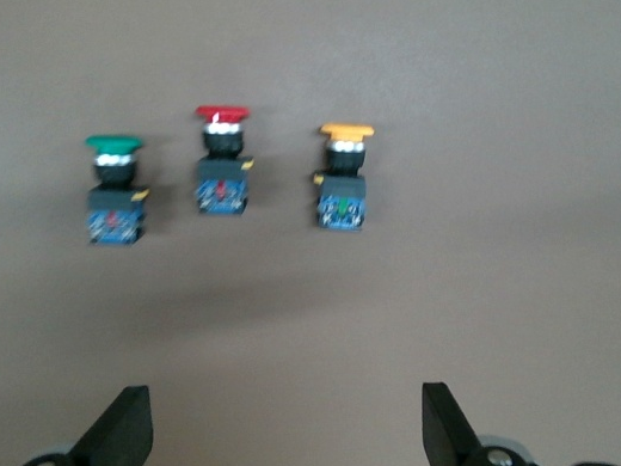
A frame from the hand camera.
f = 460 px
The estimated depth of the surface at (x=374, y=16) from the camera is 344 mm.
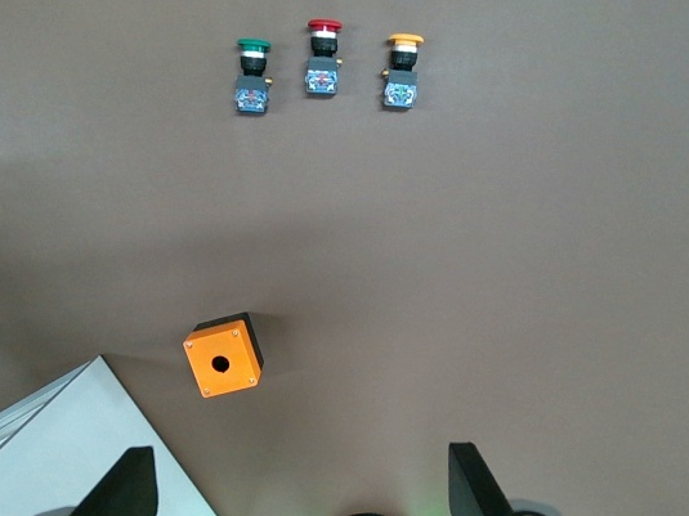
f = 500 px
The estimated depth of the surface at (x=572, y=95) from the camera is 595 mm.
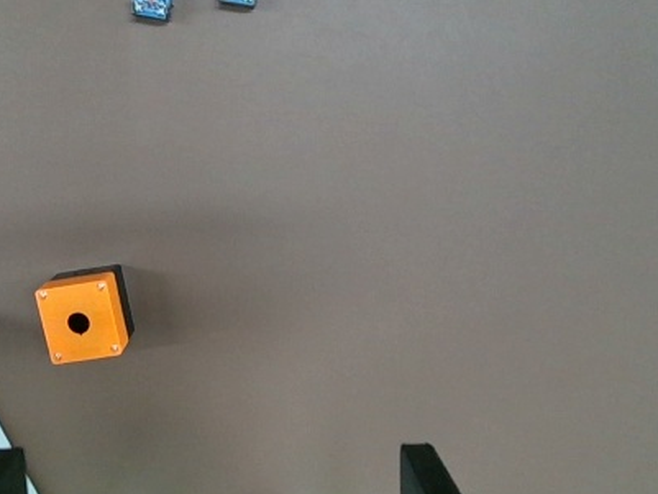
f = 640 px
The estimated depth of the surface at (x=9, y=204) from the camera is 627 mm.
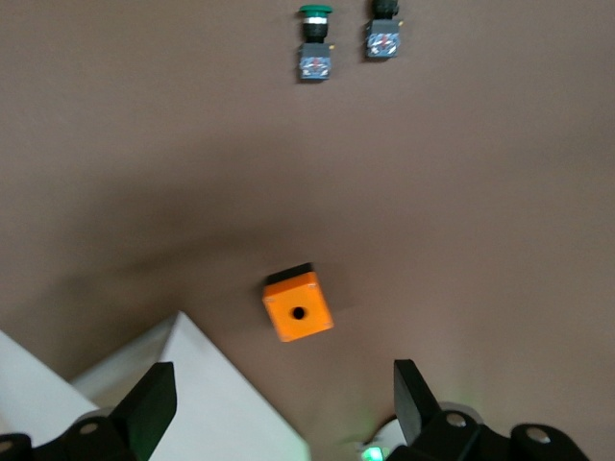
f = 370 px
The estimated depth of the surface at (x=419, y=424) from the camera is 115 mm.
